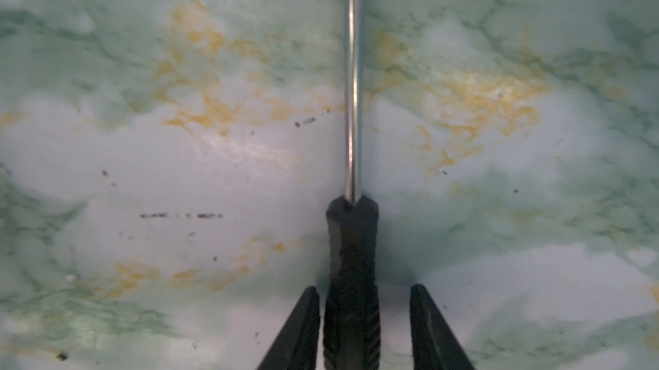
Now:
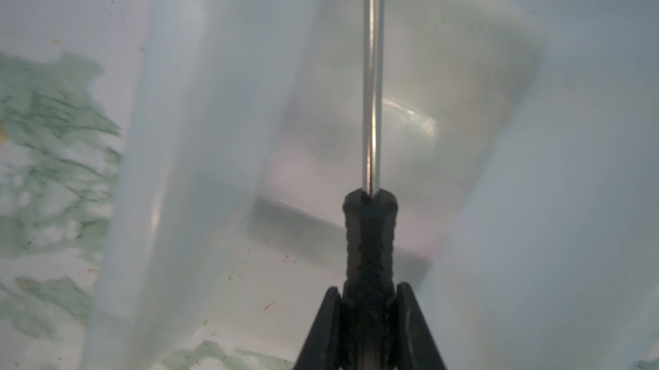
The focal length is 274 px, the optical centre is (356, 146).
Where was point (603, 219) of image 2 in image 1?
out of view
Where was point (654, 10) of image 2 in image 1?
out of view
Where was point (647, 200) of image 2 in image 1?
out of view
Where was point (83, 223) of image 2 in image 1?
out of view
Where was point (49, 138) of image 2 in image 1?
out of view
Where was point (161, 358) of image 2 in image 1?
out of view
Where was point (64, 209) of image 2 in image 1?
out of view
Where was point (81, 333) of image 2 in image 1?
out of view
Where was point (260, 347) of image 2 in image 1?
out of view
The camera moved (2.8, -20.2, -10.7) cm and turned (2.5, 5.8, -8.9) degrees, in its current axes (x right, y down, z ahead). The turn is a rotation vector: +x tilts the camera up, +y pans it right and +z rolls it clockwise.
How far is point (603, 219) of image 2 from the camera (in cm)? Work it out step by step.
In image 1: out of view, so can't triangulate
Depth by eye: about 14.9 cm
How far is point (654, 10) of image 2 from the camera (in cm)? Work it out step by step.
In image 1: out of view, so can't triangulate
Depth by eye: about 12.2 cm
